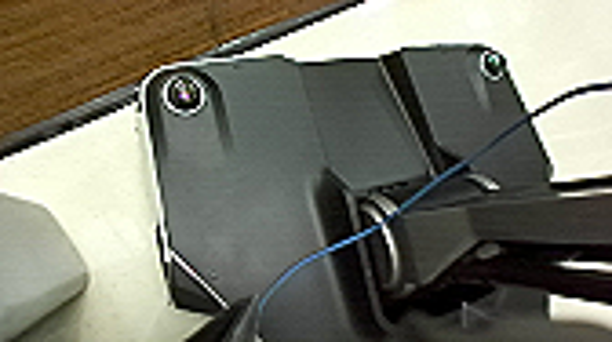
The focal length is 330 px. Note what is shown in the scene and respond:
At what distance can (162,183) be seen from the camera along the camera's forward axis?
40.7cm

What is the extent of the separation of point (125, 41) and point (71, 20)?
10.3 cm

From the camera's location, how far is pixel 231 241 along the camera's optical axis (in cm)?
40.9

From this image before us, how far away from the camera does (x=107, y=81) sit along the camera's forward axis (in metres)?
0.685

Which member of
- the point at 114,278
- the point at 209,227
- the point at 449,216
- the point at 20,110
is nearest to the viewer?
the point at 449,216

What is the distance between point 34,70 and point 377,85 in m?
0.665

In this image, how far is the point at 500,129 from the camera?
22.90 inches

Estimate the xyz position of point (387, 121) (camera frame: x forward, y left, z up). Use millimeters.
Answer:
(550, -137, 83)

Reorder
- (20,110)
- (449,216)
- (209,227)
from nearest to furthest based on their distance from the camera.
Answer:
(449,216), (209,227), (20,110)

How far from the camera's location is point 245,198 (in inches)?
16.83

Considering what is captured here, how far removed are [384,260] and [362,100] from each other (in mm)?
279

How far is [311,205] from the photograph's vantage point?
0.441m

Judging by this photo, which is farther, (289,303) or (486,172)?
(486,172)

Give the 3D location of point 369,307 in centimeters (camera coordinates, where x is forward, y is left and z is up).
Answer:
(40.6, -7.9, -16.7)

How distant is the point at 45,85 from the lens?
2.156ft

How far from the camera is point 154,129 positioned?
1.367 ft

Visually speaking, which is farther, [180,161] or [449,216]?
[180,161]

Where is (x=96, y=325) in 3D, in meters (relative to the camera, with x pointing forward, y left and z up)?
(0.460, 0.291, -0.215)

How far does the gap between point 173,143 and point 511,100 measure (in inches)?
23.14

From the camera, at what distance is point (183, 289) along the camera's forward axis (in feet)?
1.265

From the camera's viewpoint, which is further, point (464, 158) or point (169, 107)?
point (464, 158)

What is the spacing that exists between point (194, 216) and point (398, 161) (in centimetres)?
32.3

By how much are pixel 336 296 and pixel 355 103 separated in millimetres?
301
